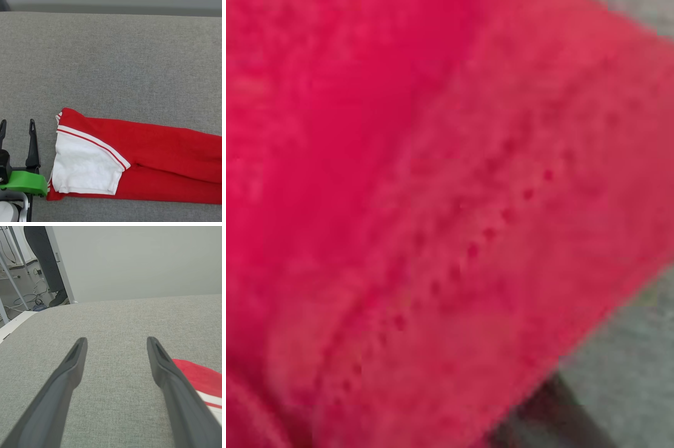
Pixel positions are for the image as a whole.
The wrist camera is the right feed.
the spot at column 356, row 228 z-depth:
9.0 centimeters
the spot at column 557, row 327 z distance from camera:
8.2 centimeters
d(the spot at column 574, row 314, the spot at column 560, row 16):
3.0 centimeters
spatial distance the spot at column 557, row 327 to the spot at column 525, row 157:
1.8 centimeters
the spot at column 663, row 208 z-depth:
8.0 centimeters
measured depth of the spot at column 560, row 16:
8.1 centimeters
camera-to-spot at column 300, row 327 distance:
9.2 centimeters
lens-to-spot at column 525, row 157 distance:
8.2 centimeters
